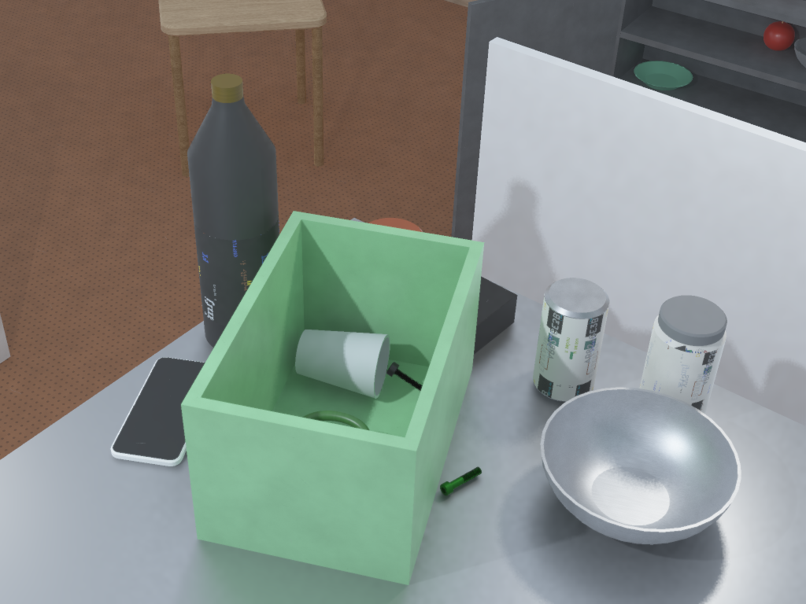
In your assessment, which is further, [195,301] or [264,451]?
[195,301]

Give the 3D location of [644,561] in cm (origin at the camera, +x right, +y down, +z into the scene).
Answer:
(22.1, 23.8, 103.7)

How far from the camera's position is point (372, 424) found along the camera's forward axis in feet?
3.81

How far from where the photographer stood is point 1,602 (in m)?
0.98

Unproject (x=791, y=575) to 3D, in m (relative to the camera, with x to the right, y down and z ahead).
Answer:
(0.354, 0.249, 1.030)

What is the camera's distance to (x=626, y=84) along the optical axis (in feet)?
4.92

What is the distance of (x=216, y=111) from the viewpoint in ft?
3.58

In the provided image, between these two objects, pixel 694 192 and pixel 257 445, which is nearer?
pixel 257 445

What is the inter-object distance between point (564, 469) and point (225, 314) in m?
0.39

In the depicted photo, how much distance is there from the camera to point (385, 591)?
1.00 m

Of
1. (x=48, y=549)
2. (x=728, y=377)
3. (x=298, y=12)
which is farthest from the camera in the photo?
(x=298, y=12)

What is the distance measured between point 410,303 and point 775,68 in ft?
5.62

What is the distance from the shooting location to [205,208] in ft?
3.71

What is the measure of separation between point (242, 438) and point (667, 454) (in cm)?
43.9

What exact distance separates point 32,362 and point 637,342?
1.49 metres

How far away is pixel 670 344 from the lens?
110.8 centimetres

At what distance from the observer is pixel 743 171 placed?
4.734 feet
